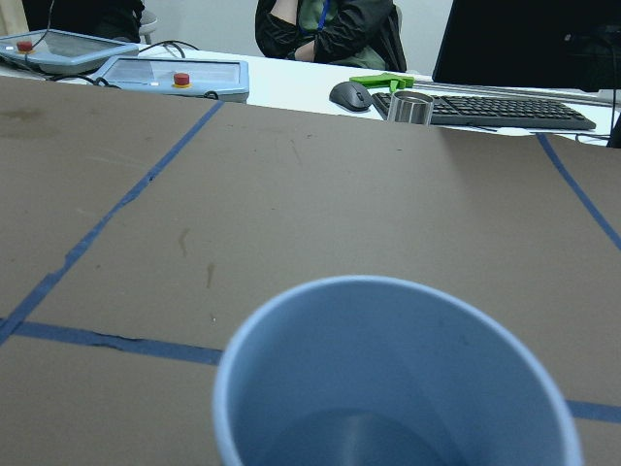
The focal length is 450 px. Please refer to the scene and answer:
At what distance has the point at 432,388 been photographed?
135 mm

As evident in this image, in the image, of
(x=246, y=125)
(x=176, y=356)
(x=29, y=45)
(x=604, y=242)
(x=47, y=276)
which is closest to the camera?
(x=176, y=356)

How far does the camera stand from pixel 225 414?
0.109 meters

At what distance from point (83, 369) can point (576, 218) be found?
0.398 m

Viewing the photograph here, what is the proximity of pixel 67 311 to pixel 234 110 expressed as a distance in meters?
0.360

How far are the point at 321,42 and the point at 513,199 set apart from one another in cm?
124.5

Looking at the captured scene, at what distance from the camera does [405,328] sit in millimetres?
133

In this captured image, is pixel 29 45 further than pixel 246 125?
Yes

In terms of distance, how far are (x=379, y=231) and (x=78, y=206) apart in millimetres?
236

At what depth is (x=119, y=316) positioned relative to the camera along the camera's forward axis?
25.7 cm

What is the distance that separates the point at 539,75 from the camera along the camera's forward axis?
25.05 inches

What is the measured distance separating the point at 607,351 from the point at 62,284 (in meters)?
0.330

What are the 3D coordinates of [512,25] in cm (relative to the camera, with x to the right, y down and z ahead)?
(26.2, -26.8, 58.3)

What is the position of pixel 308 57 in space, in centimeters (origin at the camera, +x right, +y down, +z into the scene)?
(-1.2, -59.4, 153.5)

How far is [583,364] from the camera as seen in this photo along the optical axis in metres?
0.255

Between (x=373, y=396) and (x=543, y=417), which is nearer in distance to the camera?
(x=543, y=417)

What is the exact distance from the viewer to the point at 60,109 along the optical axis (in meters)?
0.510

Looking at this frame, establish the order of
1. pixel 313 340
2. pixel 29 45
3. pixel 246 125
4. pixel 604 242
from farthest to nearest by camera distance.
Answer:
pixel 29 45, pixel 246 125, pixel 604 242, pixel 313 340

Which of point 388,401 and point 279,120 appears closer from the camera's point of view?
point 388,401

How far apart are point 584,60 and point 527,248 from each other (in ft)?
1.445

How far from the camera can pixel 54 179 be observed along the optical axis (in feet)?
1.247

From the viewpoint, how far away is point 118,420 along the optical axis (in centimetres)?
20.3

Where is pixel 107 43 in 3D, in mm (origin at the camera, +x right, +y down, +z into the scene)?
(-485, -447, 1063)
